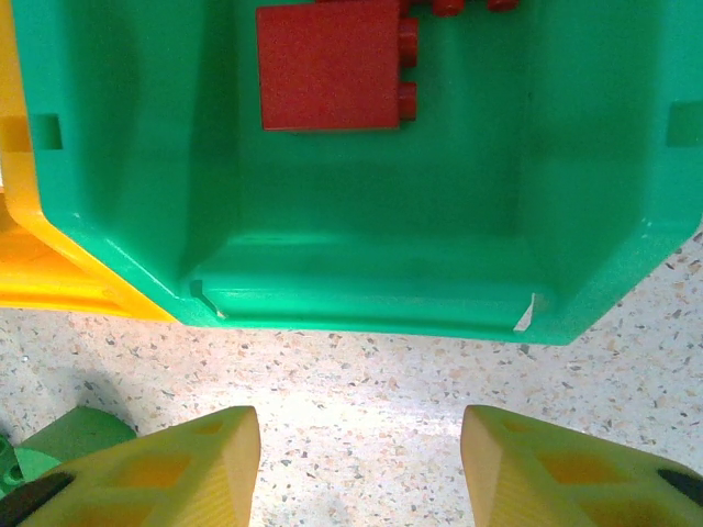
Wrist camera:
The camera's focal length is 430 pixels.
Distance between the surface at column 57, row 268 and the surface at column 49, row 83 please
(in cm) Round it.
about 7 centimeters
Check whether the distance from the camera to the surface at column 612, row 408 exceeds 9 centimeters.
yep
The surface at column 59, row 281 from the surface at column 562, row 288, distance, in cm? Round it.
about 15 centimeters
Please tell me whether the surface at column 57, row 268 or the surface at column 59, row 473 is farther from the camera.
the surface at column 57, row 268
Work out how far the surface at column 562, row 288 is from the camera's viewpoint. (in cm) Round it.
about 10 centimeters
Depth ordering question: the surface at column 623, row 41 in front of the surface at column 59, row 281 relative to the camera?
yep
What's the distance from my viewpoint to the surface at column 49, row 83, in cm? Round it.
about 8 centimeters
